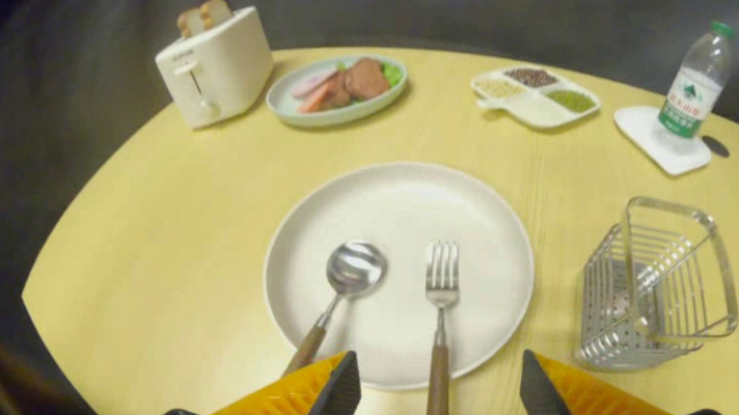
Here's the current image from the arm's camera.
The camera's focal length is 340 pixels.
I'm trying to figure out if the surface at x=539, y=145 or the surface at x=238, y=106 is closer to the camera. Which? The surface at x=539, y=145.
How far away from the viewer does the surface at x=623, y=399 sit? About 7.1 cm.
Tell me the depth offset from the surface at x=400, y=286 to the surface at x=722, y=95. About 10.7 cm.
In this picture, how far from the camera is the surface at x=673, y=78? About 42.3 cm.
How far is the surface at x=512, y=62 from where the picture was taken? About 55.5 cm.
